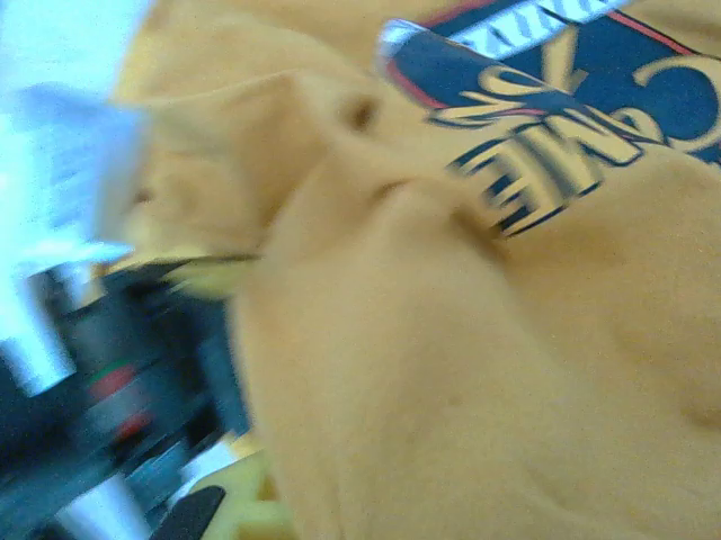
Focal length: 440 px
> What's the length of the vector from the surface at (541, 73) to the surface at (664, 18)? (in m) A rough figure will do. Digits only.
0.05
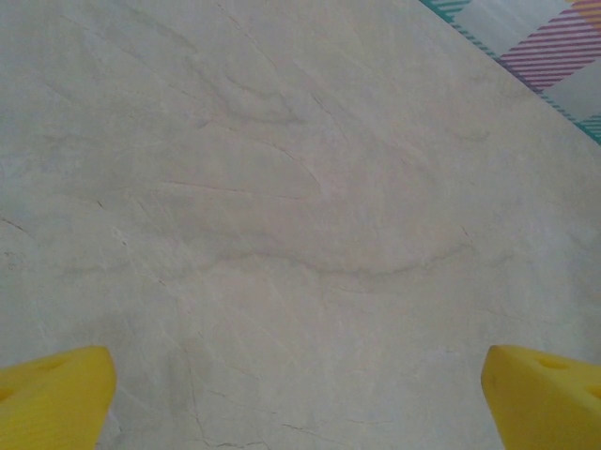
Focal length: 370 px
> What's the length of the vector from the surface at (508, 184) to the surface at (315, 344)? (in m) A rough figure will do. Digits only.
0.30
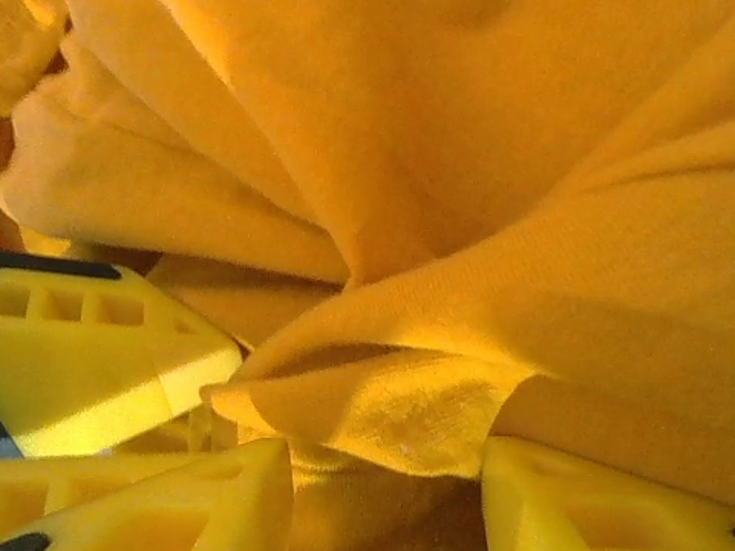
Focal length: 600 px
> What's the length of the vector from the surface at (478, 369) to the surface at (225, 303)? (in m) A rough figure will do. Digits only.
0.08
